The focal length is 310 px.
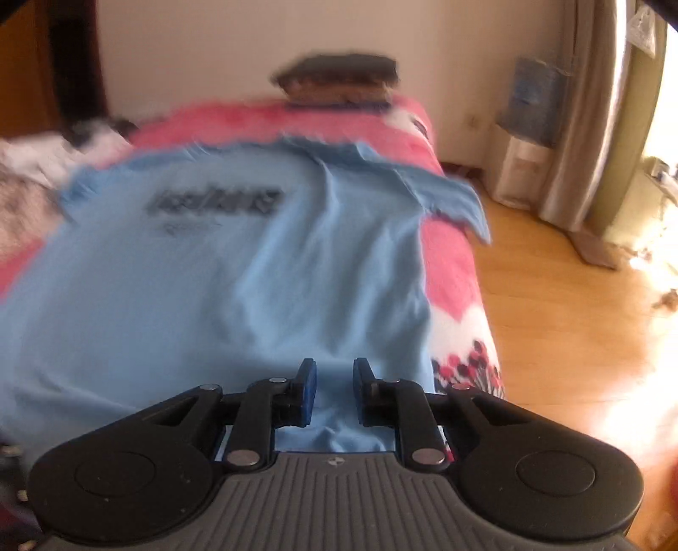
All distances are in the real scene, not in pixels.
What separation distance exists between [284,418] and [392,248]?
0.188 meters

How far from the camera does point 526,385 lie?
703mm

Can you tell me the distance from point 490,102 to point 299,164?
4.668 feet

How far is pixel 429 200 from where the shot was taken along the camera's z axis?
303 millimetres

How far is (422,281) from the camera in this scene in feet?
0.743

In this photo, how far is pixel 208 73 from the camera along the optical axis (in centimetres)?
130.4

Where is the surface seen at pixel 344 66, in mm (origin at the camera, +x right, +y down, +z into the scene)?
(18, -464, 538)

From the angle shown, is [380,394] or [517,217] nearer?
[380,394]

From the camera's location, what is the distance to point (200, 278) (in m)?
0.238

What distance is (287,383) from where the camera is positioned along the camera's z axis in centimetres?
10.2

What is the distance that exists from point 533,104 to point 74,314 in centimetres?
158.3

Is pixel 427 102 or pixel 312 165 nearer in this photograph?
pixel 312 165

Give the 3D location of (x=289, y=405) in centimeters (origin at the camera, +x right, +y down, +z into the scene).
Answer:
(-1.5, 3.6, 9.4)

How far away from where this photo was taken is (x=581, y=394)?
2.179ft

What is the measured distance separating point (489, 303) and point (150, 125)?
3.564 feet

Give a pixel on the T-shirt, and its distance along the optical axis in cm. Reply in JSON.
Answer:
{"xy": [254, 276], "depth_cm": 23.7}

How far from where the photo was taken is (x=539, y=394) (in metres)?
0.681

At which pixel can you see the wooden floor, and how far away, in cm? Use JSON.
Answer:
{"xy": [572, 318], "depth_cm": 85.3}

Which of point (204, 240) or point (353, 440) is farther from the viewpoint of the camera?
point (204, 240)
